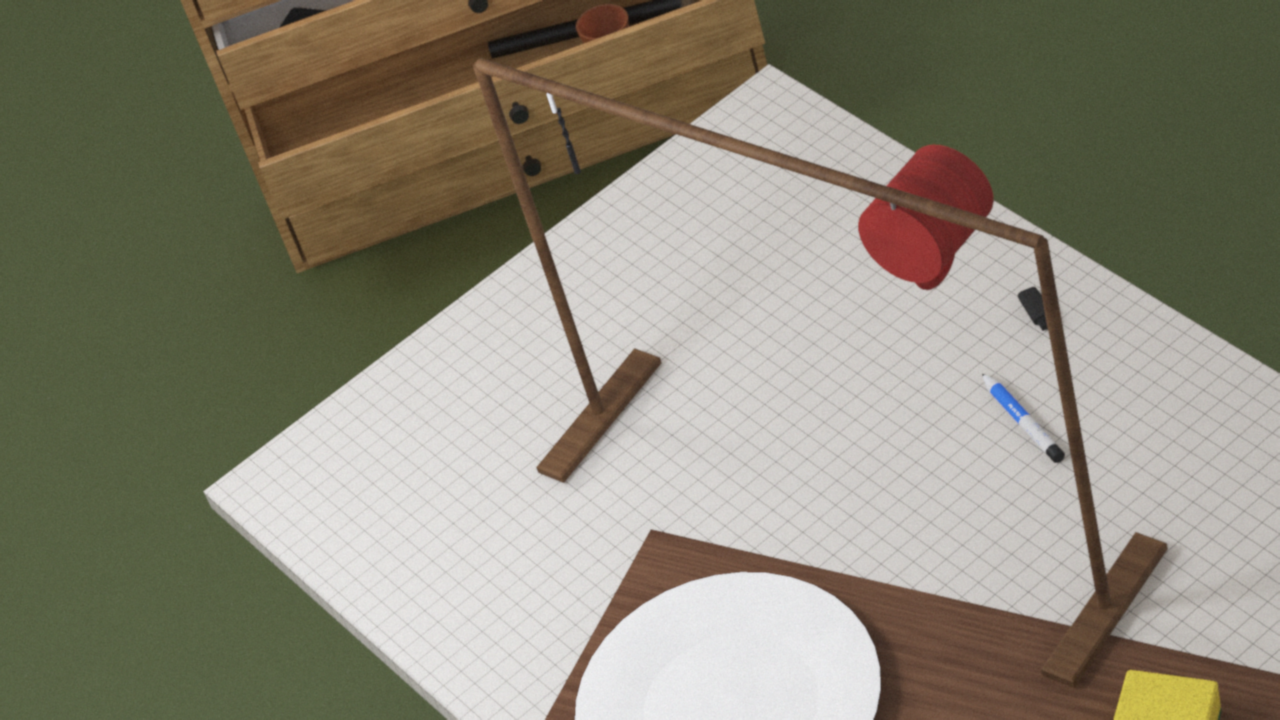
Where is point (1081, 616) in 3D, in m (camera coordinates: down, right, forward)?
(0.212, 0.366, 2.559)

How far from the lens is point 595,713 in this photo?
8.520 feet

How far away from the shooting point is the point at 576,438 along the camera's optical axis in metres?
2.821

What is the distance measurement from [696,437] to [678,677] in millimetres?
275

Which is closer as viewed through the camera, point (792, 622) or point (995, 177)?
point (792, 622)

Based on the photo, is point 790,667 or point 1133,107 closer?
point 790,667

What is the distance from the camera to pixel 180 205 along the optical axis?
4.617 metres

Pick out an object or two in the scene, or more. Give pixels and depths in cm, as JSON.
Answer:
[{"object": "marker", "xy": [1024, 419], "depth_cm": 272.0}, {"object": "mug", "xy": [919, 233], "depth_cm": 233.6}]

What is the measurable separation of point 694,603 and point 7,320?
6.974ft

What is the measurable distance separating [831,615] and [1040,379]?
0.318m

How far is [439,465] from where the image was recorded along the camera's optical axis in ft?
9.365

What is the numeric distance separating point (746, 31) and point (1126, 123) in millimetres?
559

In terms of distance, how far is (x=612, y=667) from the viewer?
8.620 ft

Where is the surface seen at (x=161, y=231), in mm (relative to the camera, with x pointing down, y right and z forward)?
(-191, -710, 4586)

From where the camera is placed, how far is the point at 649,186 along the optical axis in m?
3.049

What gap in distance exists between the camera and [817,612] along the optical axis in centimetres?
261.9

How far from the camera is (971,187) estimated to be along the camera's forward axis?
92.94 inches
